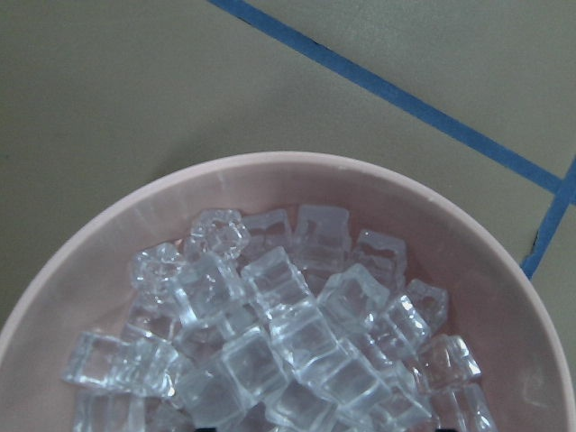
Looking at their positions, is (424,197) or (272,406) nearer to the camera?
(424,197)

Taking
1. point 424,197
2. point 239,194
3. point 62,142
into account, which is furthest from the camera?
point 62,142

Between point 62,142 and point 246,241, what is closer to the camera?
point 246,241

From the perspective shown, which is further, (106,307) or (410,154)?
(410,154)

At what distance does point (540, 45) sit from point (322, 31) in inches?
5.18

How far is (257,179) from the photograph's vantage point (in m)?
0.15

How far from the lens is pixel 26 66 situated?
0.23 m

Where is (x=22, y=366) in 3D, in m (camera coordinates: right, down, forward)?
(-0.091, 0.052, 0.143)

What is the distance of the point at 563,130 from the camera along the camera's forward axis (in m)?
0.25

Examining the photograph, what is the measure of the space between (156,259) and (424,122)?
16.6cm

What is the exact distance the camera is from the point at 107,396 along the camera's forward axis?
0.18 metres

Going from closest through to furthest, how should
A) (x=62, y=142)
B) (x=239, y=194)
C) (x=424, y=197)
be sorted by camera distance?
(x=424, y=197) < (x=239, y=194) < (x=62, y=142)

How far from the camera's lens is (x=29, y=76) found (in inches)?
8.99

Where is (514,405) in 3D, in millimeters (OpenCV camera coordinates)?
(92, 77, 169)

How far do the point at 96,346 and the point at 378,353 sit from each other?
120 mm

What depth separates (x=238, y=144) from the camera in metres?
0.23

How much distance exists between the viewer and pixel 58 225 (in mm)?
229

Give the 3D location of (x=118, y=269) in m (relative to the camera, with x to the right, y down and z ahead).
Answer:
(-0.070, 0.022, 0.172)

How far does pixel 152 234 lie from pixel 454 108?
0.602 feet

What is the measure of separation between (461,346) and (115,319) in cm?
15.5

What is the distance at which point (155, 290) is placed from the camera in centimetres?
18.0

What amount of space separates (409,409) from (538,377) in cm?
5.5

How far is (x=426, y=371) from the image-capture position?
0.18 m
